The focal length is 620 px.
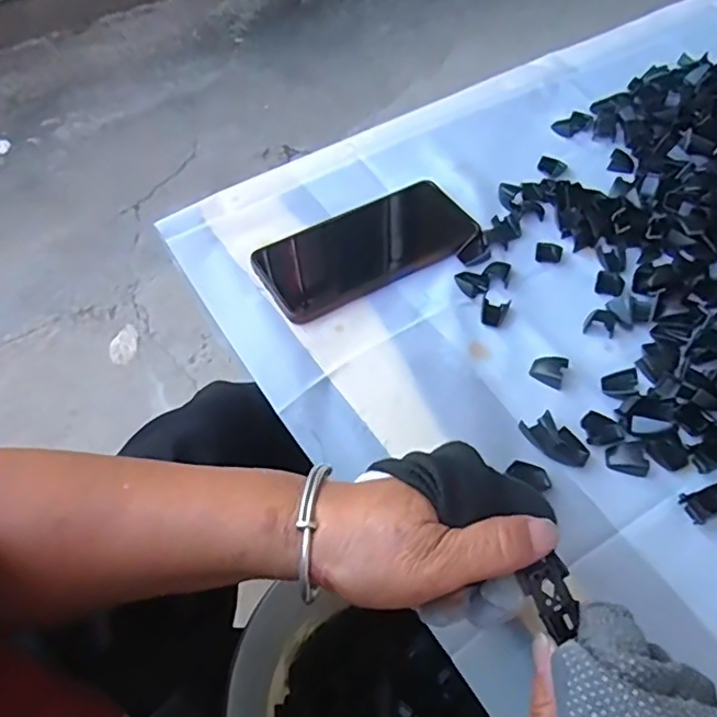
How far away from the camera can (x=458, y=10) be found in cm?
159.2

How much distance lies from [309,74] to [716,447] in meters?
1.290

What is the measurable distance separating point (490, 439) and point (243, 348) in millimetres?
179

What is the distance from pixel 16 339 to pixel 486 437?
2.983ft

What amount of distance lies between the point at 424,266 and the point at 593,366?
0.461 feet

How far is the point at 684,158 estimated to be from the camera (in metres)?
0.507

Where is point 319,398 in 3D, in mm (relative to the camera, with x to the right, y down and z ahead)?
(-26, 27, 409)

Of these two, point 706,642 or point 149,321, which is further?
point 149,321

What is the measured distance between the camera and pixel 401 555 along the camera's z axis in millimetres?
247

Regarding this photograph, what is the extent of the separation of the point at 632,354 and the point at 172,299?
0.811 metres

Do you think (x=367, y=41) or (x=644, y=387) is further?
(x=367, y=41)

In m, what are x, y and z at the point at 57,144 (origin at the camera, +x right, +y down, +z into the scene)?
(-0.628, -0.447, 1.285)

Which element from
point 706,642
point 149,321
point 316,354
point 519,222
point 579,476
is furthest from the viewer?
point 149,321

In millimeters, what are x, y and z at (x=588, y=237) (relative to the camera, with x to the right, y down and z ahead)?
(176, -93, 473)

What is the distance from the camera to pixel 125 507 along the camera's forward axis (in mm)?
277

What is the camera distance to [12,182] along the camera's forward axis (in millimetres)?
1212

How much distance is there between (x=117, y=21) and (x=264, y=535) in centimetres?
158.7

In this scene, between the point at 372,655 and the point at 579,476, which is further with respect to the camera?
the point at 372,655

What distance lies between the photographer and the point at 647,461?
1.179 feet

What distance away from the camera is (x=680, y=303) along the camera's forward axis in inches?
16.77

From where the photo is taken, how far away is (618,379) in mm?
398

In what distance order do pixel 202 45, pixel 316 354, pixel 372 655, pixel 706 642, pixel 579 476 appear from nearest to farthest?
pixel 706 642 < pixel 579 476 < pixel 316 354 < pixel 372 655 < pixel 202 45

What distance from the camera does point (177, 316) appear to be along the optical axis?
1.030 meters
